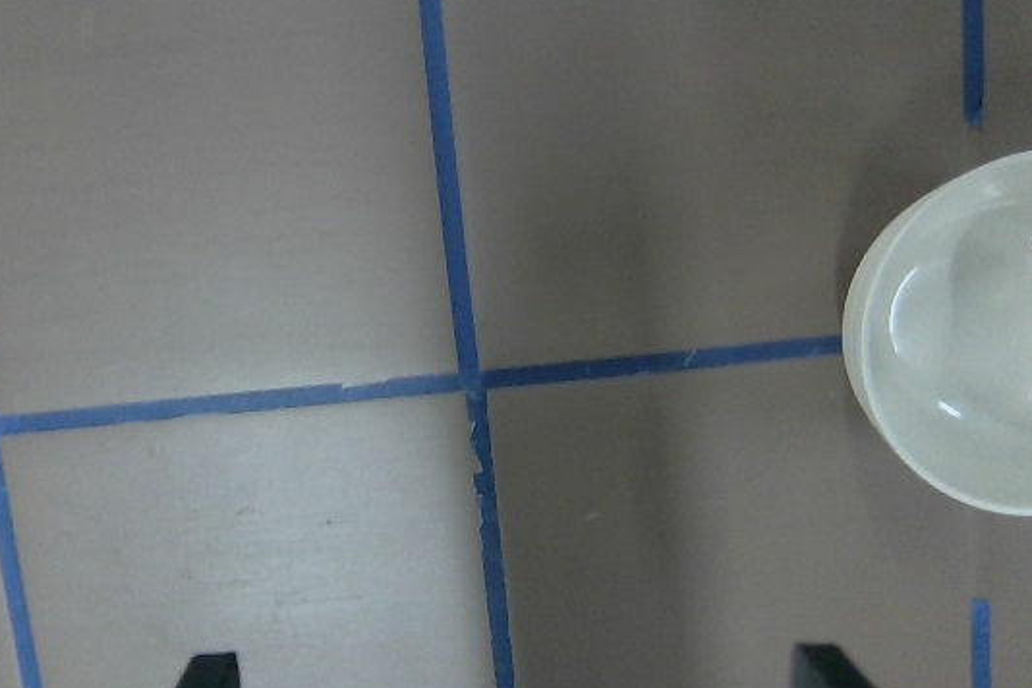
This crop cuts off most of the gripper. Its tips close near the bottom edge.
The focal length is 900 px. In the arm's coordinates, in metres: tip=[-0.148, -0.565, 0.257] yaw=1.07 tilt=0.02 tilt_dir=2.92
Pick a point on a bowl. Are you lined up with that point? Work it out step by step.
Bowl: pixel (947, 314)
Going straight down, the gripper lands at: (473, 411)
Offset right in the image ≈ 0.224 m
Offset up in the image ≈ 0.042 m
Image right, in the arm's axes = (cos(yaw), sin(yaw)) = (cos(1.07), sin(1.07)) = (0.480, 0.877)
Image up, in the arm's axes = (-sin(yaw), cos(yaw)) = (-0.877, 0.480)
Move = offset right · image right + offset up · image up = 0.224 · (0.480, 0.877) + 0.042 · (-0.877, 0.480) = (0.071, 0.217) m
Goal = tip + move = (-0.148, -0.565) + (0.071, 0.217) = (-0.077, -0.348) m
Distance to move = √(0.071² + 0.217²) = 0.228 m
Lined up (within 0.02 m)? 0.228 ≥ 0.02, so no
